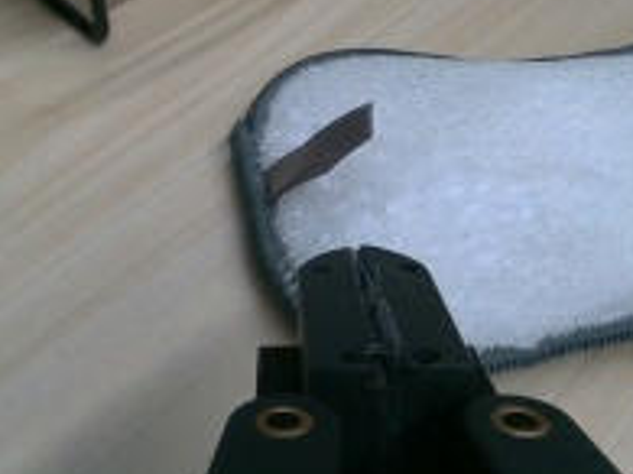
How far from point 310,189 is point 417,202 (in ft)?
0.079

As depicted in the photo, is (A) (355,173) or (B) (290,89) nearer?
(A) (355,173)

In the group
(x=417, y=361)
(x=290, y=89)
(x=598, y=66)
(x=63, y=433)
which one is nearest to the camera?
(x=417, y=361)

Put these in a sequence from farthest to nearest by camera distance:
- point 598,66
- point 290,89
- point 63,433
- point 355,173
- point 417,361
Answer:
point 598,66 → point 290,89 → point 355,173 → point 63,433 → point 417,361

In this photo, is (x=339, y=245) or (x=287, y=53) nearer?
(x=339, y=245)

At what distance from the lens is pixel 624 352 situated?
0.168 meters

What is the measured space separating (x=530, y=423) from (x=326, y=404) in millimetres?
22

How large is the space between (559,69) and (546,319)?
8.5 centimetres

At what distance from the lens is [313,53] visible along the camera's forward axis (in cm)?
20.5

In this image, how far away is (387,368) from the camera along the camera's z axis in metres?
0.081

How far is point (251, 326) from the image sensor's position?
0.508ft

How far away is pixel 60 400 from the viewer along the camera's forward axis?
0.139m

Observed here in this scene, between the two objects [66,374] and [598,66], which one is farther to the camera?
[598,66]

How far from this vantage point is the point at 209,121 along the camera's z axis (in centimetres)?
18.4

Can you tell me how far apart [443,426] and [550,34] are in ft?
0.599

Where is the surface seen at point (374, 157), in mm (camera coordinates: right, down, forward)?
(13, -18, 164)

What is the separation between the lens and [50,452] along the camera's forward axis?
5.23 inches

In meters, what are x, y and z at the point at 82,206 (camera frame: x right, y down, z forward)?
(-0.055, -0.007, 0.164)

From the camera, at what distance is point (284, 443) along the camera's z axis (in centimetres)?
6.7

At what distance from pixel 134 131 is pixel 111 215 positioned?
0.087 feet

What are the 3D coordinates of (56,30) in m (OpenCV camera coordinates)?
(-0.071, -0.057, 0.193)

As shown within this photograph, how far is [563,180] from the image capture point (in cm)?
17.1
